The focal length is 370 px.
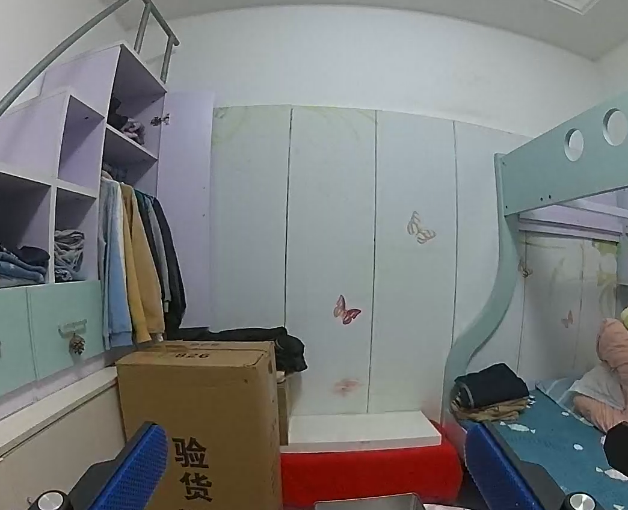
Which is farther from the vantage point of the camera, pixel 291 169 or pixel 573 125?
pixel 291 169

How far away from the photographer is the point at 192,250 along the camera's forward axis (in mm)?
1635

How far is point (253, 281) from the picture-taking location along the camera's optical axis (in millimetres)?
1707

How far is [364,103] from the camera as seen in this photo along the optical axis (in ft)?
5.780

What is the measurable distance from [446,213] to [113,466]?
5.947 feet

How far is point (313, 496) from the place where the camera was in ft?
4.233

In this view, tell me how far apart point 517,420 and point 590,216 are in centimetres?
123.0

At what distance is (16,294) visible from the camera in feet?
2.246

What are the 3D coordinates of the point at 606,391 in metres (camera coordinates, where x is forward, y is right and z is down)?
(1.179, 1.293, 0.533)

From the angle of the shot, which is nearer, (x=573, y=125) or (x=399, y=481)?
(x=573, y=125)

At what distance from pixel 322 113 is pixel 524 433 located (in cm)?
171.6

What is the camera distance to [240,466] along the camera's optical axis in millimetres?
939

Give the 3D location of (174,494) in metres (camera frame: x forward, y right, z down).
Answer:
(0.930, -0.452, 0.730)

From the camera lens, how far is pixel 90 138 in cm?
111.9

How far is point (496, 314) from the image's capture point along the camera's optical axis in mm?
1680

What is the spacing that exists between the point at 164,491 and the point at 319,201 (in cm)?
136.2

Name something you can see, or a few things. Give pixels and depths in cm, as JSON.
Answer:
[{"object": "red bench", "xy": [369, 468], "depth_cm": 130.1}, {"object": "cardboard box", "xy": [203, 447], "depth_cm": 93.7}]
